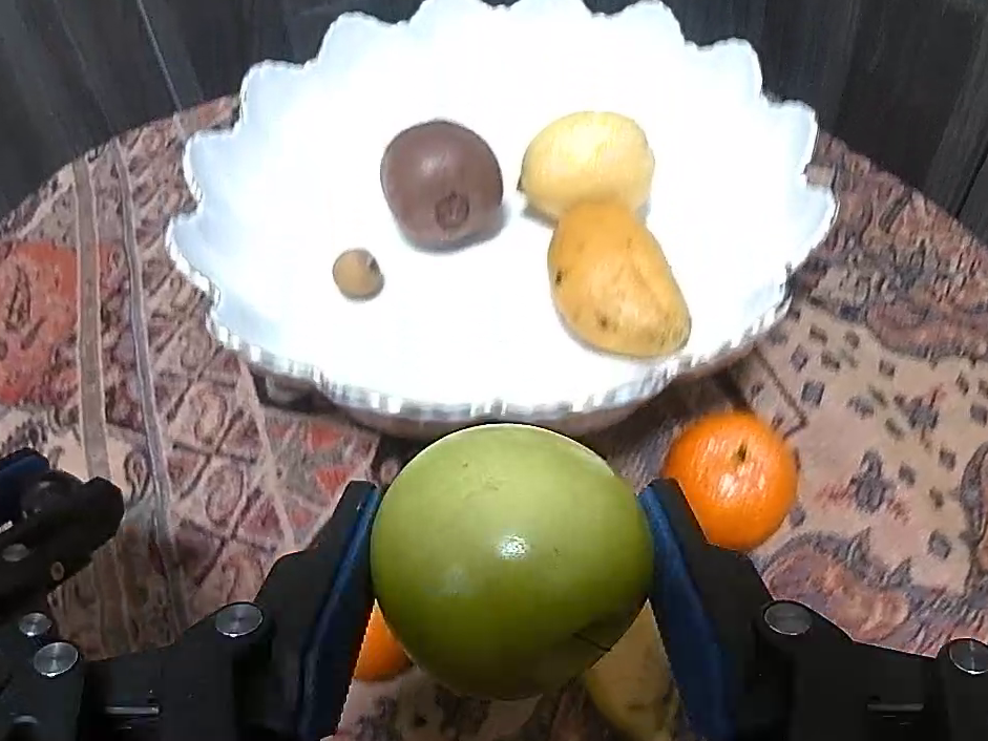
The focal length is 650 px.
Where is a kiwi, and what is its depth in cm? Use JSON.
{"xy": [439, 172], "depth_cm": 27.5}
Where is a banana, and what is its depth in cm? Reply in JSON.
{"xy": [632, 689], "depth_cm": 16.6}
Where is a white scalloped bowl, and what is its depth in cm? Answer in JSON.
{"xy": [462, 338], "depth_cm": 27.3}
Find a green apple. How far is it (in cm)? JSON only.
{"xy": [509, 543], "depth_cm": 8.8}
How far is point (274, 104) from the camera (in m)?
0.31
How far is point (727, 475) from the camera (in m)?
0.20
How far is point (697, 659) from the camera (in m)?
0.07
